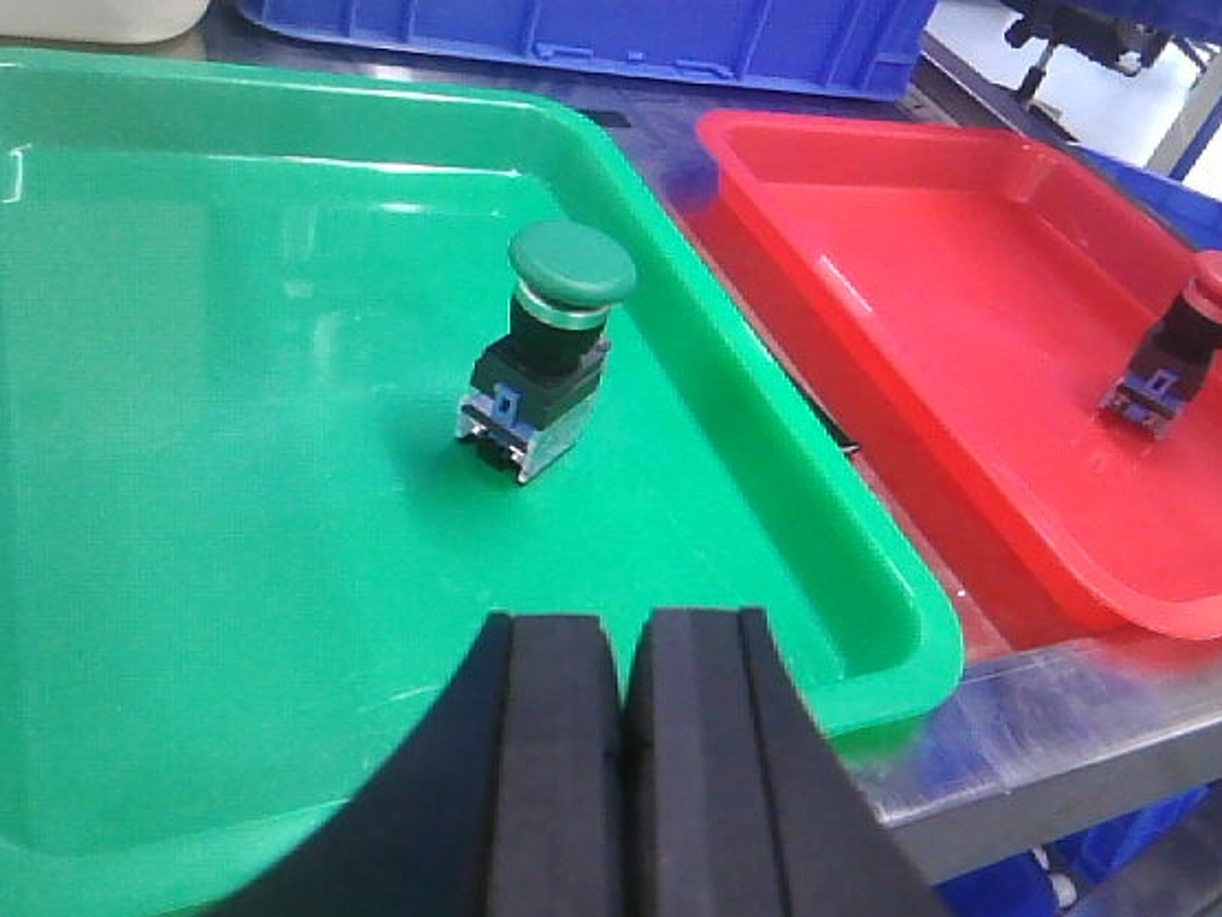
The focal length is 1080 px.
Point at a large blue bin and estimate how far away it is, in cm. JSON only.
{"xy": [759, 7], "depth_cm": 61.5}
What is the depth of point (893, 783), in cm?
29.1
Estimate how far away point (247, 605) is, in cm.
28.1
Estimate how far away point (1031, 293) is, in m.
0.561
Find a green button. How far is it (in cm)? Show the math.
Location: (572, 264)
Edge pixels: (513, 263), (634, 263)
Size in the image = 634 − 513 = 121 px
Physical size ≈ 3.6 cm
Depth = focal length × physical size ÷ size in the image = 1080 × 3.6 ÷ 121 = 32.1 cm
